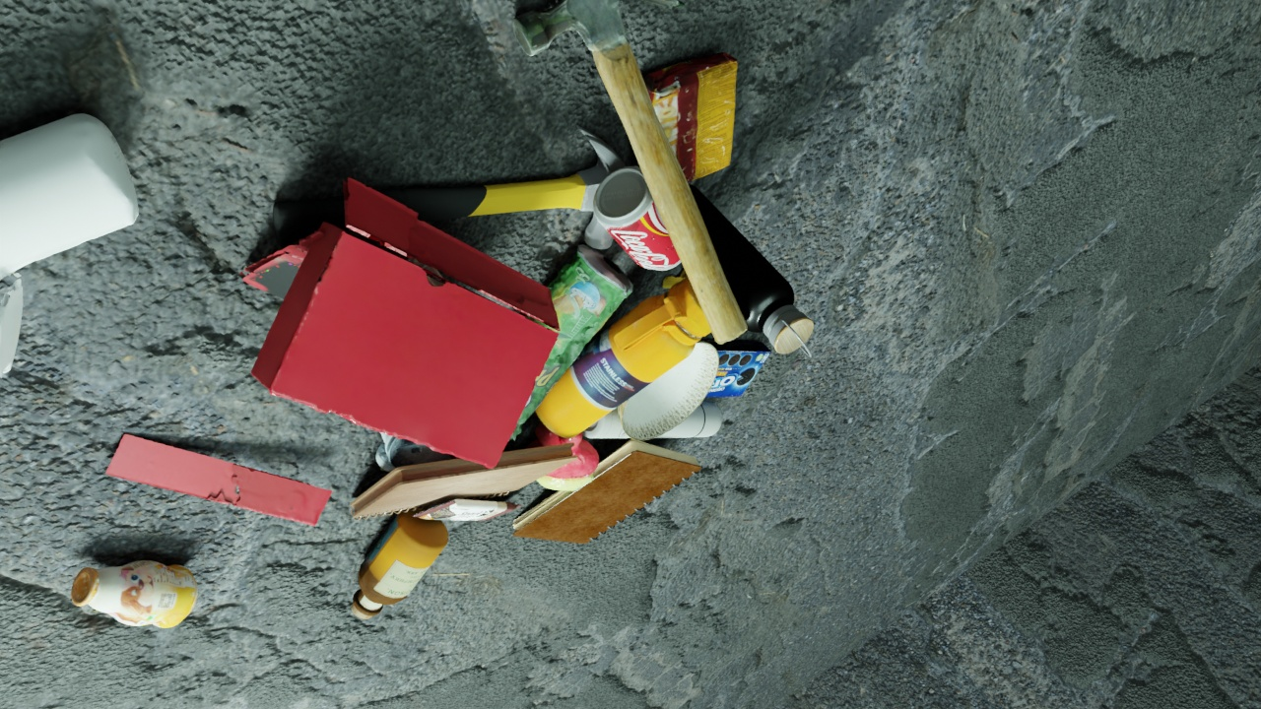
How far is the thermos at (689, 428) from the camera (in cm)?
116.1
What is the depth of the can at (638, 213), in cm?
84.8
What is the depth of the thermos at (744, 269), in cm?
88.5
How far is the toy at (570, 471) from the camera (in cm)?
110.0
